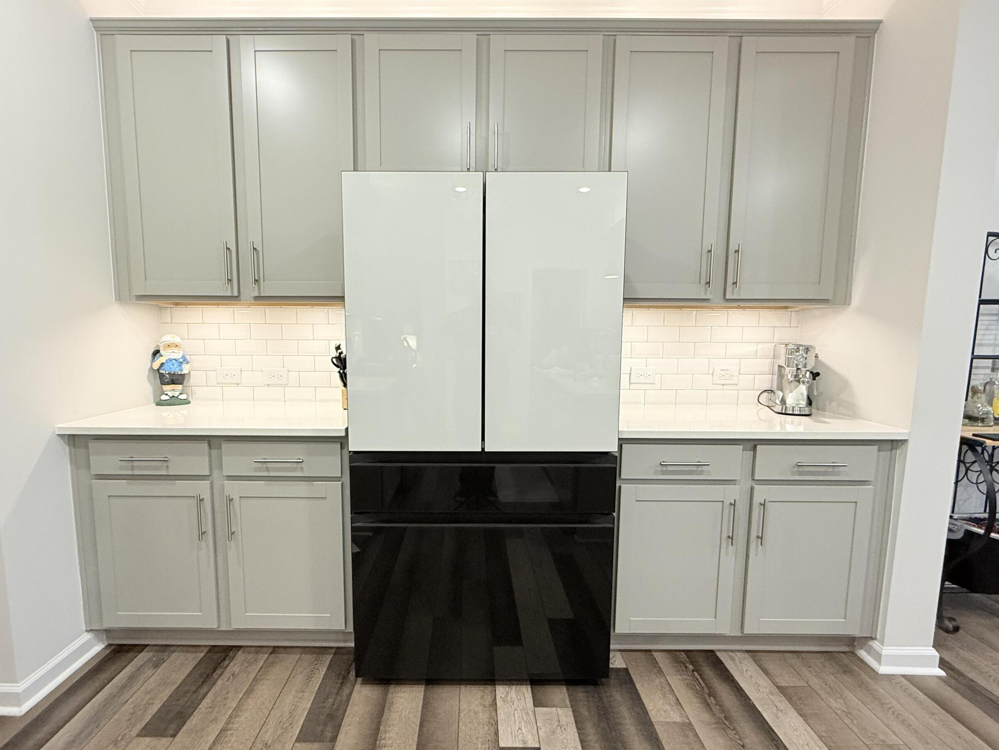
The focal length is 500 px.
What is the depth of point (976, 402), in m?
2.31
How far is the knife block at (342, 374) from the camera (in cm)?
234.6
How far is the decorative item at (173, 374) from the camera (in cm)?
241.0
